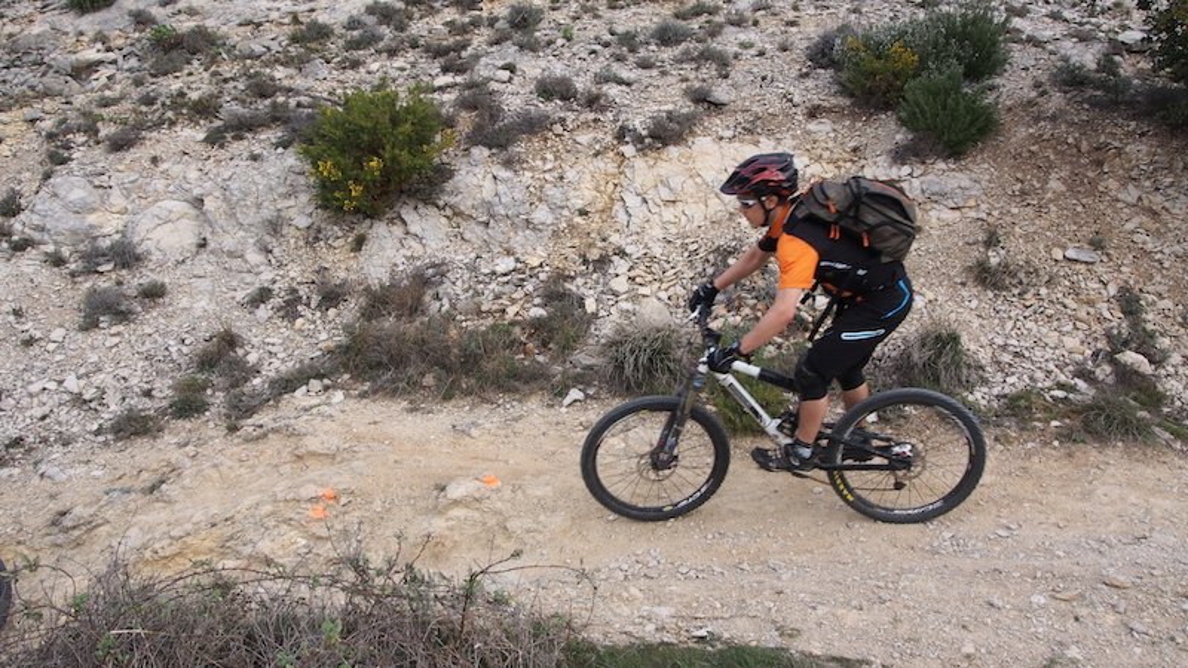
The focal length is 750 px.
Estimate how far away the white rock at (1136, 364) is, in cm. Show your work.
Edges: (1113, 356), (1154, 371)
True span ≈ 38.6 cm
Apparent span = √((1154 − 1113)² + (371 − 356)²) = 44 px
Distance from the camera = focal length × true span ÷ apparent span = 750 × 38.6 ÷ 44 = 658.0 cm
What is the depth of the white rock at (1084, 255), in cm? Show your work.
Edges: (1063, 253), (1100, 257)
True span ≈ 37.0 cm
Apparent span = √((1100 − 1063)² + (257 − 253)²) = 37 px
Distance from the camera = focal length × true span ÷ apparent span = 750 × 37.0 ÷ 37 = 750.0 cm
